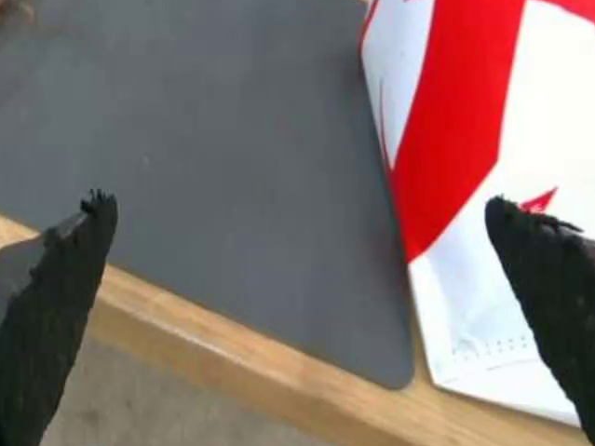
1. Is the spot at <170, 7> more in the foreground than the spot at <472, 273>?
no
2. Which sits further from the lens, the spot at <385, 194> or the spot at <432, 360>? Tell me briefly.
The spot at <385, 194> is further away.
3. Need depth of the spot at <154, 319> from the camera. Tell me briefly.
Roughly 19.4 centimeters from the viewpoint.
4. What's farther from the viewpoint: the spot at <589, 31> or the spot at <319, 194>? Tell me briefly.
I'd go with the spot at <319, 194>.
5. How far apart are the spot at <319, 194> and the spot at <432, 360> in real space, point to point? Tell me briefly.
Around 10.2 centimeters.
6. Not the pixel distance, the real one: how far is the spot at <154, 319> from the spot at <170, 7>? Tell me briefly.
It's about 22.7 centimeters.
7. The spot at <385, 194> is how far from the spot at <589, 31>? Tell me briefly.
Straight line: 16.5 centimeters.
